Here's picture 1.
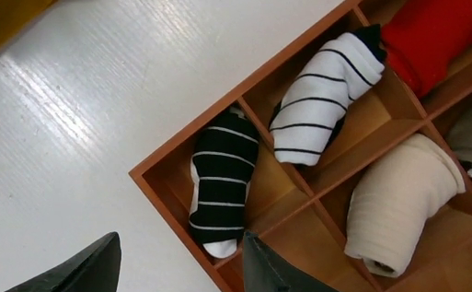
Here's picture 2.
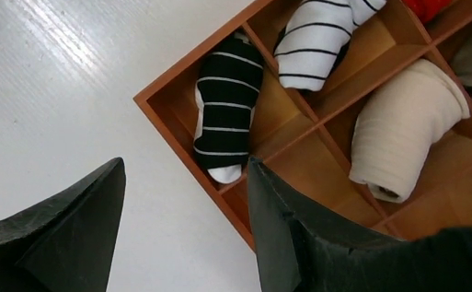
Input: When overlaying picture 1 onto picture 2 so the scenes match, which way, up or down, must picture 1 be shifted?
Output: up
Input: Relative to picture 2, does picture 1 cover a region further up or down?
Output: up
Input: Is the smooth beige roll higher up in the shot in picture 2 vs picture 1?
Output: yes
